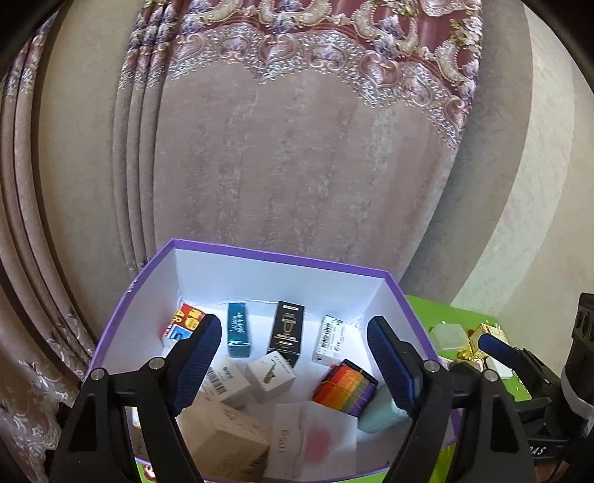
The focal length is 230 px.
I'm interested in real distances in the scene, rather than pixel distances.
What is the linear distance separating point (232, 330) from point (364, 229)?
48.2 centimetres

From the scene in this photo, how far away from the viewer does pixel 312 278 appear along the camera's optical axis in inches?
11.73

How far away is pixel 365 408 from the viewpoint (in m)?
0.201

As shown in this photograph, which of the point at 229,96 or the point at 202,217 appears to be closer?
the point at 229,96

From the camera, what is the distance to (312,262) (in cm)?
28.7

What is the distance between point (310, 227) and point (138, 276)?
484 mm

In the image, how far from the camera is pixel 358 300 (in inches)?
12.64

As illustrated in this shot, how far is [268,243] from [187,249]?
0.413m

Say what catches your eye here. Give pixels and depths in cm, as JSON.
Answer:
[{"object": "black carton", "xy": [287, 331], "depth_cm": 27.3}, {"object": "purple box", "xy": [260, 253], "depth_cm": 27.6}, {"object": "red battery pack", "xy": [184, 324], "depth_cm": 24.9}, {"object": "saxophone-printed box", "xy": [270, 376], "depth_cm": 21.4}, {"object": "teal carton", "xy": [238, 329], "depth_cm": 26.7}, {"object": "white carton", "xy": [329, 337], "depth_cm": 29.5}]

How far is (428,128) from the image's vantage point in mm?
451

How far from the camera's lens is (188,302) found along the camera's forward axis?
0.306 m

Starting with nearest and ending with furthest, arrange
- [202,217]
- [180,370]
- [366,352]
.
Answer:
[180,370]
[366,352]
[202,217]

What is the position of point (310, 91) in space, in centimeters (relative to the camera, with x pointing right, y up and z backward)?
(3.8, 38.9, -44.5)

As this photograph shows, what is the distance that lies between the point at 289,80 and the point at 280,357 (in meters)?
0.565

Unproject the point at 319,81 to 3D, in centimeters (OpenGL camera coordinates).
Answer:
(6.1, 41.4, -43.1)

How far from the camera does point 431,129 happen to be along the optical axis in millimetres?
446

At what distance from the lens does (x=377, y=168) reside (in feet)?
1.705

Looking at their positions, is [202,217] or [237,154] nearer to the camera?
[237,154]
